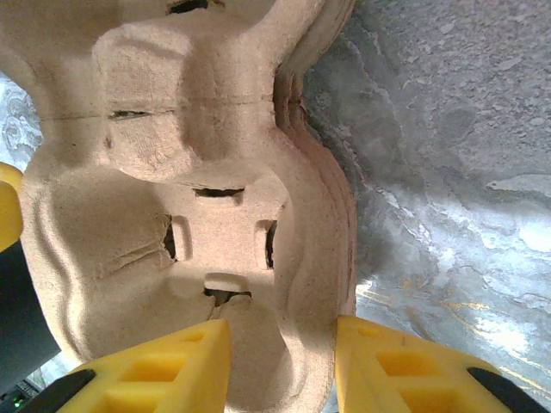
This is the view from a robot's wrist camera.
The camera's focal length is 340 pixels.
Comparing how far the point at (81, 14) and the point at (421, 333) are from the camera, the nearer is the point at (81, 14).
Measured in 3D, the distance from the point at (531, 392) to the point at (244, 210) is 5 inches.
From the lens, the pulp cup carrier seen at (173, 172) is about 4 inches away.
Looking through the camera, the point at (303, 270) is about 4 inches away.
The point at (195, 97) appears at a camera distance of 3 inches.
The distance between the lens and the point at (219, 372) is 3 inches.
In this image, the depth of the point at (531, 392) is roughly 5 inches.
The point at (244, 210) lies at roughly 6 inches from the camera.
